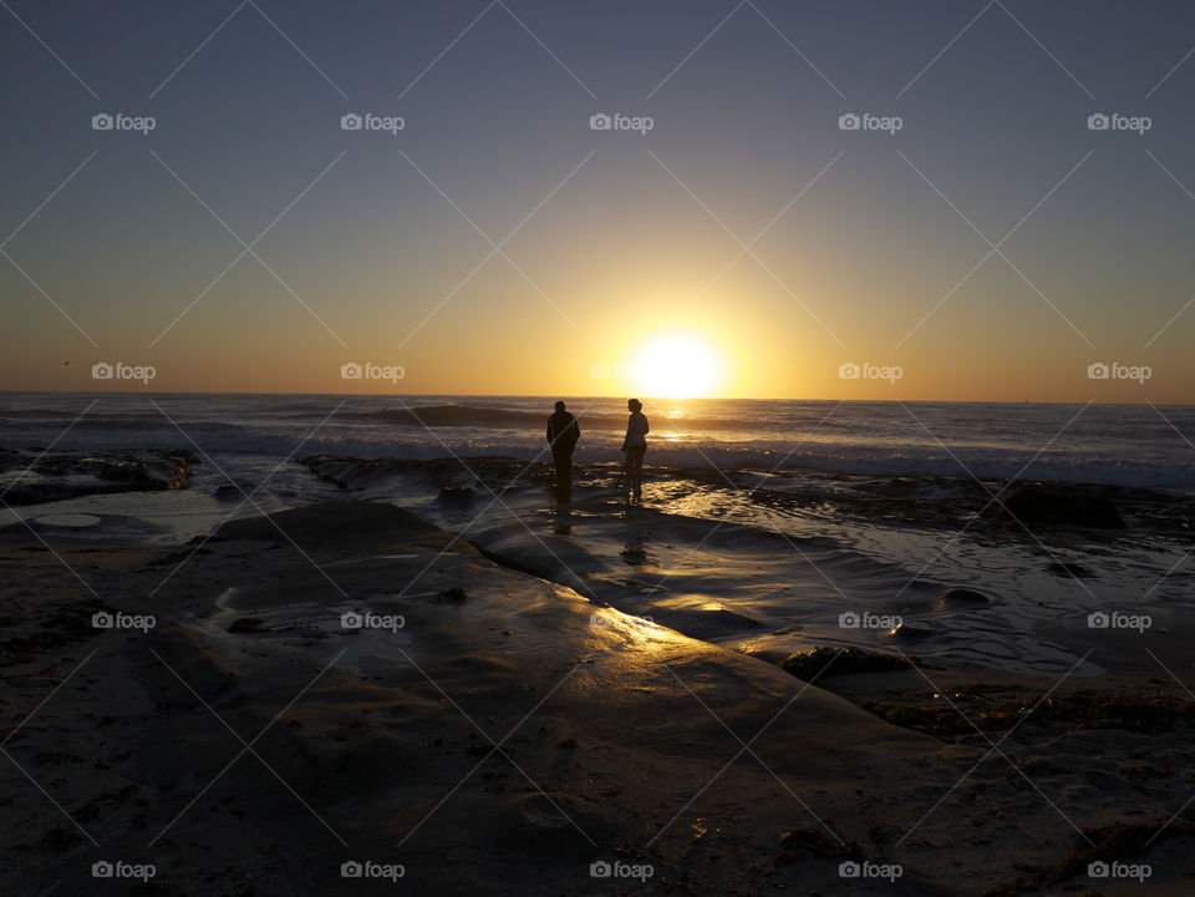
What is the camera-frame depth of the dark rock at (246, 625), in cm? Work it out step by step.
Edge pixels: (226, 628), (266, 628)
Physical size parallel to the image plane: about 37.4 cm
Apparent size = 266 - 226 = 40 px
Focal length: about 730 px
Depth = focal length * physical size / apparent size = 730 * 37.4 / 40 = 682.5 cm
